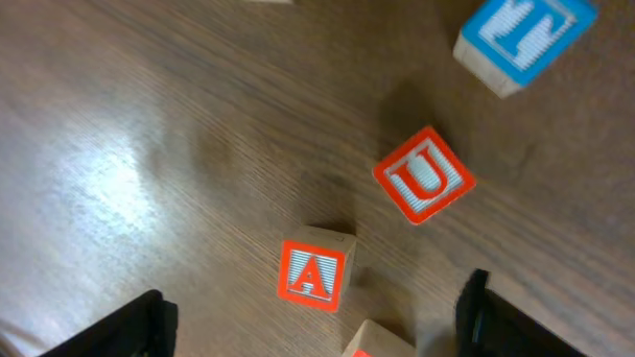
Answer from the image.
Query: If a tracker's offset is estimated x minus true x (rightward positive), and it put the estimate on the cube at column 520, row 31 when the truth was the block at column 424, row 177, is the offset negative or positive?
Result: positive
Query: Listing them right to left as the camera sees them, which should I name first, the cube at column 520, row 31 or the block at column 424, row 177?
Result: the cube
